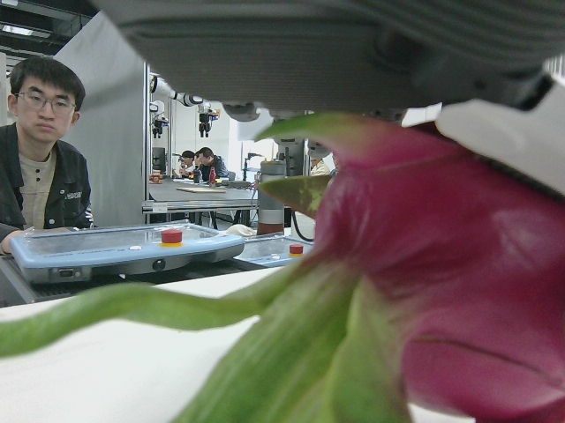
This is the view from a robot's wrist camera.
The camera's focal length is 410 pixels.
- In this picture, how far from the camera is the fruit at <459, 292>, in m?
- Looks like 0.094 meters.
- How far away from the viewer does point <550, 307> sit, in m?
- Somewhere near 0.087 meters.
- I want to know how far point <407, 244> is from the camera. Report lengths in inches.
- I'd estimate 3.8 inches.
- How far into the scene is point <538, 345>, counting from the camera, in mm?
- 89 millimeters from the camera.
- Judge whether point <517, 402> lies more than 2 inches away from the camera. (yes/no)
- Yes.
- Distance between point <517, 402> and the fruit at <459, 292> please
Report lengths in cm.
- Somewhere around 2.8 centimeters.
